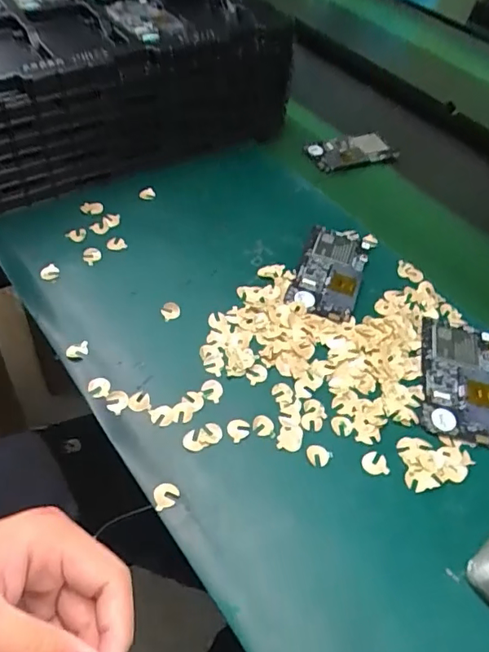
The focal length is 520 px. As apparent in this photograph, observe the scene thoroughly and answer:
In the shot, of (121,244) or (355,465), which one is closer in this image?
(355,465)

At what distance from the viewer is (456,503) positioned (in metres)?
0.384

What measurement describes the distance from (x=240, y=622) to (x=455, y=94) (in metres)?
0.677

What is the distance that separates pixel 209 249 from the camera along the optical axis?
549 millimetres

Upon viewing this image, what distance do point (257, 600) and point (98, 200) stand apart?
0.386m

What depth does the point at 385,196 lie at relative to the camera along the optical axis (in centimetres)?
60.0

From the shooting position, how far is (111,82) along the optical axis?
0.437 meters

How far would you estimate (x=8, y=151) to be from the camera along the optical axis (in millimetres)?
444

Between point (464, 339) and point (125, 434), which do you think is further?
point (464, 339)

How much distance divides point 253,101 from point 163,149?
0.109m

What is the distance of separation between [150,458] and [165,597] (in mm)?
696

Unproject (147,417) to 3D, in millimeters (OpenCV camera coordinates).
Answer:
(-77, 72, 406)

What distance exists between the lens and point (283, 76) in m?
0.535

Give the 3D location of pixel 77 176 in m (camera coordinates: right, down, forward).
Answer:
(-0.164, -0.146, 0.504)

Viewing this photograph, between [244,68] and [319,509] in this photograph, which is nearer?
[319,509]

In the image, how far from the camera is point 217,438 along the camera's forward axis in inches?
15.76

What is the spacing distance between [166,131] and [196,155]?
5.0 centimetres

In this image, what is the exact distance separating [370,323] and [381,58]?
13.65 inches

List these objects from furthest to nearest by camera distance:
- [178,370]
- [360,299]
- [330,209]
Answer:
1. [330,209]
2. [360,299]
3. [178,370]

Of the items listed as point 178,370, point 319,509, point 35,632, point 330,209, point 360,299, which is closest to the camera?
point 35,632

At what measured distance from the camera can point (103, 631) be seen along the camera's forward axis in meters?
0.250

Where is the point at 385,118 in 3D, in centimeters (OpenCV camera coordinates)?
(19.5, -28.6, 71.0)

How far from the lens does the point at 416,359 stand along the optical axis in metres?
0.454
